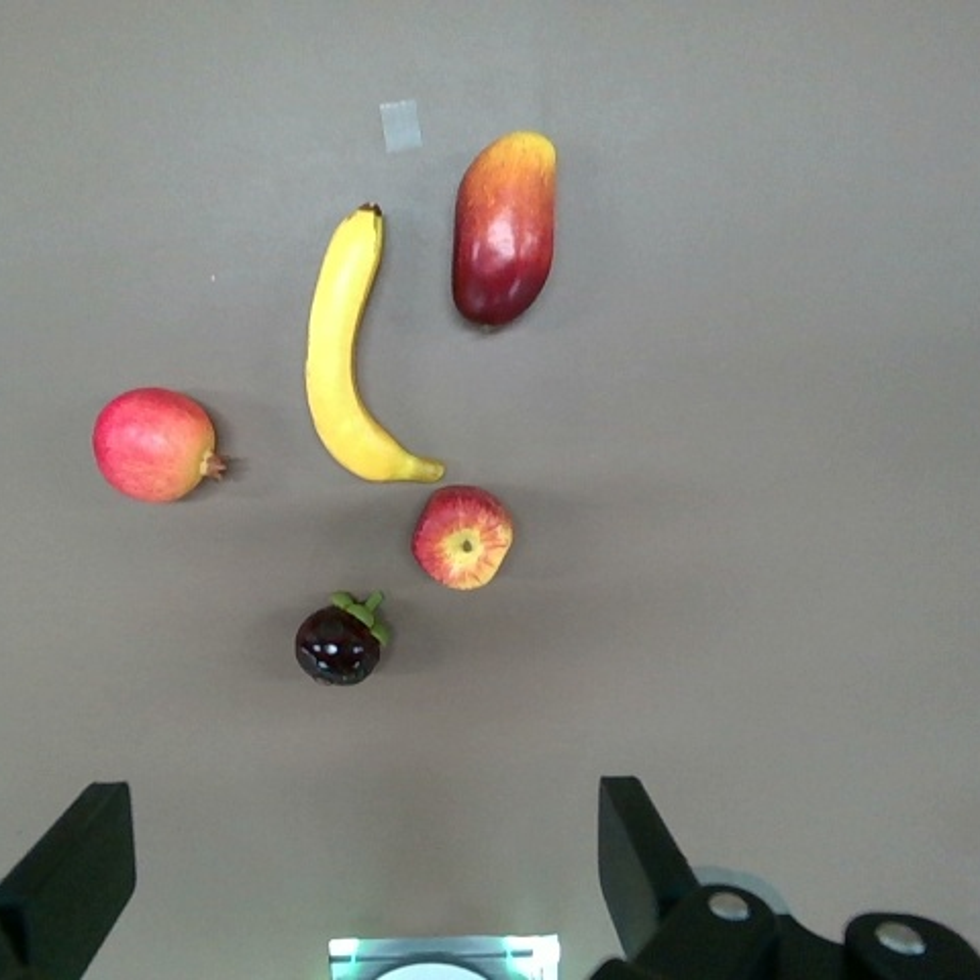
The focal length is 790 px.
The forward distance from the fingertips along the gripper's axis to the banana at <344, 346> is 0.370 m.
With respect to the gripper tips, the lateral displacement of the banana at <344, 346> is 0.041 m left.
Measured in the wrist cam image, the banana at <344, 346>'s vertical distance from the end effector's aim line is 0.131 m up.
